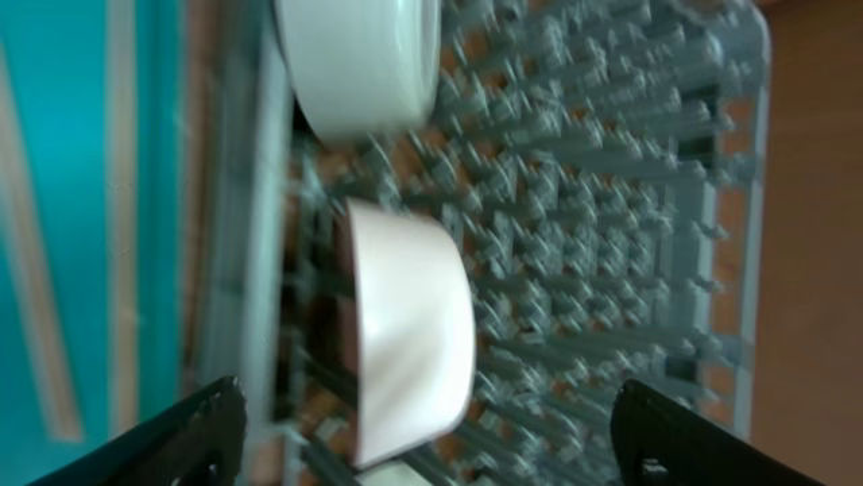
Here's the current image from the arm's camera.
Q: Could you check whether the white bowl located at (359, 61) is right or left of the gripper in this image?
A: left
Q: Is the straight-line distance from the robot's fingertips to the pale pink bowl located at (403, 331) more than 0.04 m? Write 1 for yes and 0 for no.
A: 1
Q: Moving the gripper 0.2 m ahead, are its fingertips carried past the white bowl located at (359, 61)? Write 1 for yes and 0 for no.
A: 1
Q: If the robot picked up the pale pink bowl located at (403, 331) and carried it over to the white bowl located at (359, 61), would it move up or down in the image?
A: up
